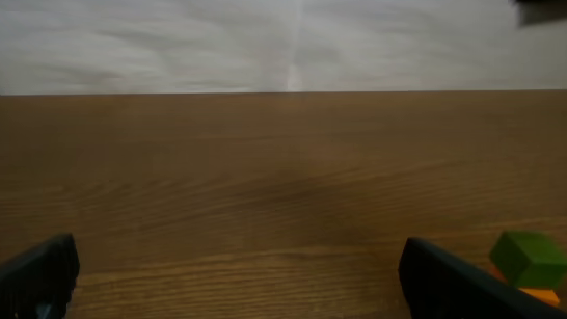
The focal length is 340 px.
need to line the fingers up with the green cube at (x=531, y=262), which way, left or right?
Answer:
right
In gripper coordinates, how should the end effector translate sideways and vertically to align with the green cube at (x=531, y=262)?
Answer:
right by 19.5 cm, down by 10.2 cm
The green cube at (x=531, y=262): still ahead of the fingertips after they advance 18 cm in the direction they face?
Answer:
no
